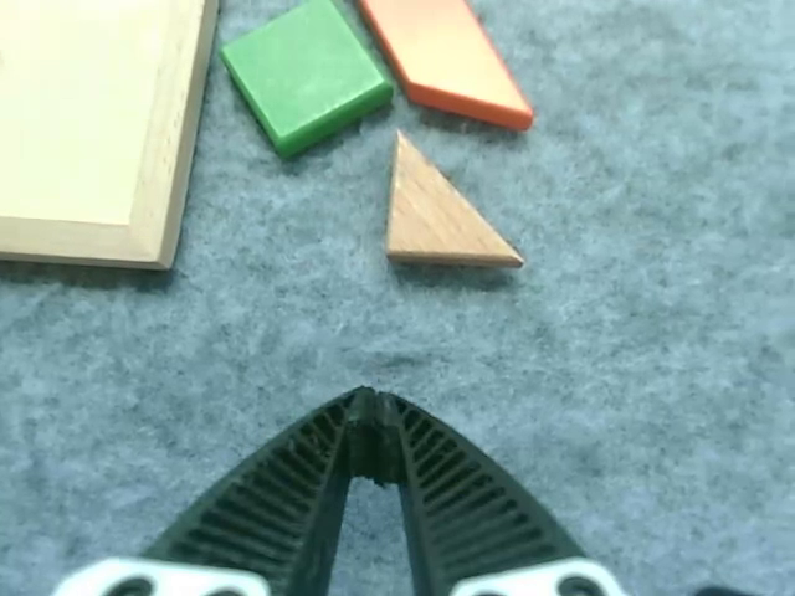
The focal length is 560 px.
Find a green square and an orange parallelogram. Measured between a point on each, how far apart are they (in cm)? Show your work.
Green square: at (304, 73), depth ≈ 15.4 cm
Orange parallelogram: at (449, 65), depth ≈ 15.4 cm
Difference in the image plane ≈ 3.9 cm
Depth difference = 15.4 - 15.4 = 0.0 cm
Total distance = √(difference in the image plane² + depth difference²) = √(3.9² + 0.0²) = 3.9 cm
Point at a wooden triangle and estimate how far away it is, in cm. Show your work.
Pixel: (435, 226)
Edge pixels: (395, 260), (463, 196)
Span in pixels = √((463 - 395)² + (260 - 196)²) = 93 px
Physical span ≈ 2.4 cm
Depth = focal length · physical span / span in pixels = 560 · 2.4 / 93 = 14.5 cm
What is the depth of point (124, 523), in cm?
13.9
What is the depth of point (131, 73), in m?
0.161
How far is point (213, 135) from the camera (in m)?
0.160
